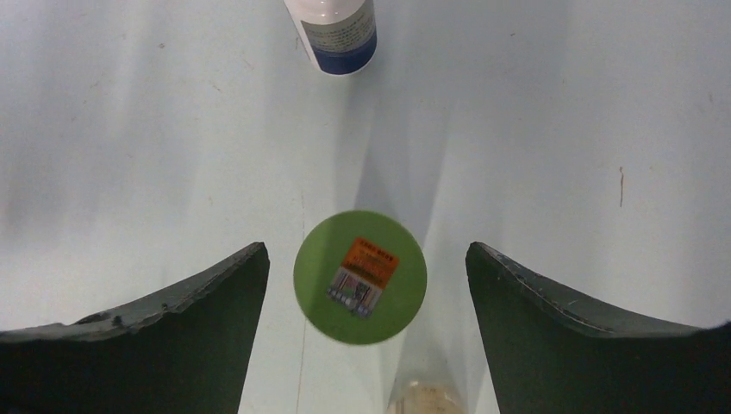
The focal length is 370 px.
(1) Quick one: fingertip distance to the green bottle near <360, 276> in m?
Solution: Approximately 0.018 m.
